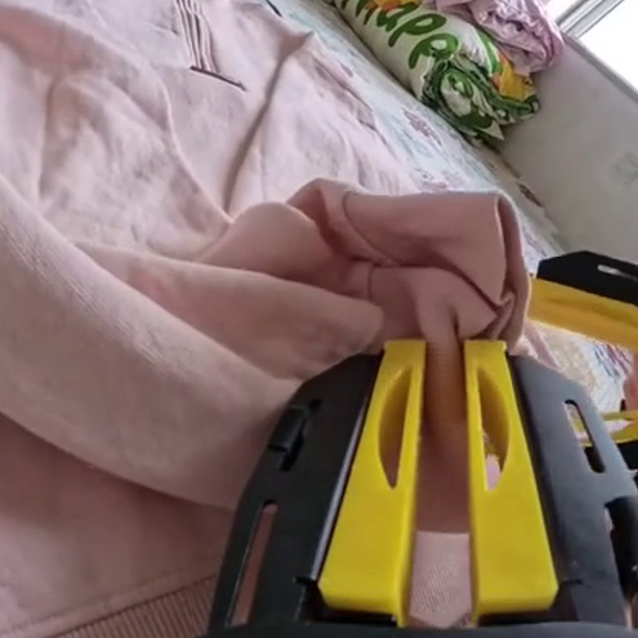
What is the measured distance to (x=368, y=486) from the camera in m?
0.078

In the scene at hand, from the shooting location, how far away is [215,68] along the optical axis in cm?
38.7

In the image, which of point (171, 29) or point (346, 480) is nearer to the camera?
point (346, 480)

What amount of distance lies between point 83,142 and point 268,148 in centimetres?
14.7

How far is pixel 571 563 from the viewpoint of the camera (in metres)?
0.054

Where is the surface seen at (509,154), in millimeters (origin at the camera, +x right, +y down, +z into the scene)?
(768, -707, 1615)

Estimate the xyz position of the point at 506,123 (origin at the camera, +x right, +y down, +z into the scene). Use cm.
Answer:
(70.9, -79.8, 151.2)

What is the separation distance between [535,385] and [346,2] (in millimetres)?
1886

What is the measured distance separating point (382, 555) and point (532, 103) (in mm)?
1876

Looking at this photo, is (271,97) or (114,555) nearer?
(114,555)

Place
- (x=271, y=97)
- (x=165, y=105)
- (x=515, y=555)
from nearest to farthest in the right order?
(x=515, y=555)
(x=165, y=105)
(x=271, y=97)

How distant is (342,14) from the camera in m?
1.542

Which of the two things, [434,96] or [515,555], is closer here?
[515,555]

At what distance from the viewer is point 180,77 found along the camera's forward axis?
0.321m

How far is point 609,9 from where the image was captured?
4.899 feet

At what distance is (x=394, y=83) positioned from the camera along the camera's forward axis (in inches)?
47.95

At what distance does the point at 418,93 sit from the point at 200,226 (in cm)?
134.6

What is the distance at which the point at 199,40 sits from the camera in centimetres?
40.6

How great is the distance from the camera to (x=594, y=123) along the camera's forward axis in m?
1.330

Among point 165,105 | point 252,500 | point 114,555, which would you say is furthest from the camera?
point 165,105

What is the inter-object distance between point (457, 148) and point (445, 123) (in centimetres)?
28.2

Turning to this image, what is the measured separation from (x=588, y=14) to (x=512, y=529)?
2.511m

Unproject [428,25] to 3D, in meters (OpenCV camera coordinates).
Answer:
(0.295, -0.961, 1.195)
